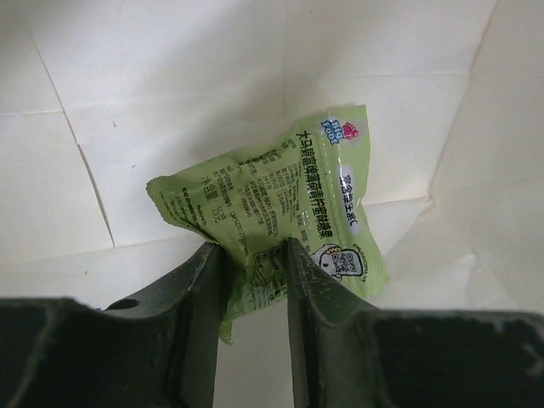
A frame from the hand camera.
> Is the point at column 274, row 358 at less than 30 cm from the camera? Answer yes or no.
yes
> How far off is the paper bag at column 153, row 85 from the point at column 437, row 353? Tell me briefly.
14.7 cm
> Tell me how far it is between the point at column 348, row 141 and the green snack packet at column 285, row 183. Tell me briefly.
About 3.9 cm apart.
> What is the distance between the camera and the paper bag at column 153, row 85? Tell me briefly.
Looks like 14.4 cm.
